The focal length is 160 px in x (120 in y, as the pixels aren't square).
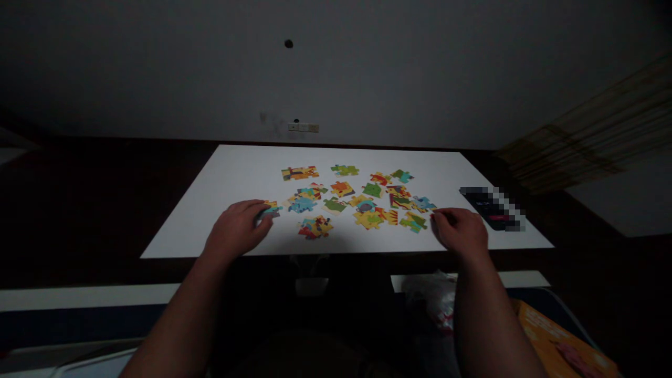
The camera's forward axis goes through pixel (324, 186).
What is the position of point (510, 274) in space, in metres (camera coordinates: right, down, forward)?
(0.591, 0.371, 0.515)

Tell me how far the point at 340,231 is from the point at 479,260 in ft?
0.881

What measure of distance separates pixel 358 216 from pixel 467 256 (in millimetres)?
227

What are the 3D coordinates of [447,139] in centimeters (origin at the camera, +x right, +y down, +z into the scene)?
(111.5, -57.4, 148.1)

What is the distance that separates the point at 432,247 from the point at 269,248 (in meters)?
0.356

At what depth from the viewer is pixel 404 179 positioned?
501 mm

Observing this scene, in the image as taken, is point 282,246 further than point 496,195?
No

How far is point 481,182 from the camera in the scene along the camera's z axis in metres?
0.517

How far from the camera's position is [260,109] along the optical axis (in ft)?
4.043

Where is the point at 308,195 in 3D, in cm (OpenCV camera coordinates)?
(-4.4, 2.9, 42.6)

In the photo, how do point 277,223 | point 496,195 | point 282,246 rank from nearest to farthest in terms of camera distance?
point 282,246
point 277,223
point 496,195

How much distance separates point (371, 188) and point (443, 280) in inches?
18.43

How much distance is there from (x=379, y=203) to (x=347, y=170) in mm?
162

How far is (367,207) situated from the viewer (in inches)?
16.34

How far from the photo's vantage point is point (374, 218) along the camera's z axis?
395 millimetres

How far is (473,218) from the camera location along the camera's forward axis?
1.178 feet

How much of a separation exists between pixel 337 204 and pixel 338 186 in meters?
0.073

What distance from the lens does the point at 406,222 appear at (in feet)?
1.304

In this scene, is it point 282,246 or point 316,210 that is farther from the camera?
point 316,210

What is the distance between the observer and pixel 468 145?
146.3cm

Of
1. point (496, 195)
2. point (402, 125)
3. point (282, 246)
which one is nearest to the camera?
point (282, 246)

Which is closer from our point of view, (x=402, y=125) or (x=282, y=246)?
(x=282, y=246)

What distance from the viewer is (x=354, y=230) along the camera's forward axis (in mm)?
371
